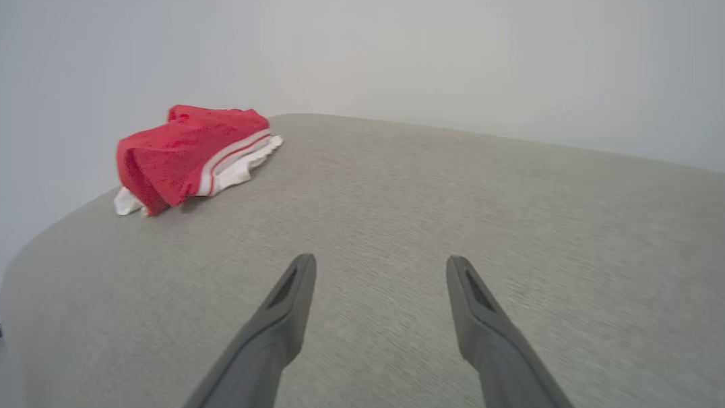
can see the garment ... yes
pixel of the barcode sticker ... not in view
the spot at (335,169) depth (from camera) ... 373 mm
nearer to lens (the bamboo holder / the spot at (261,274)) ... can't see any bamboo holder
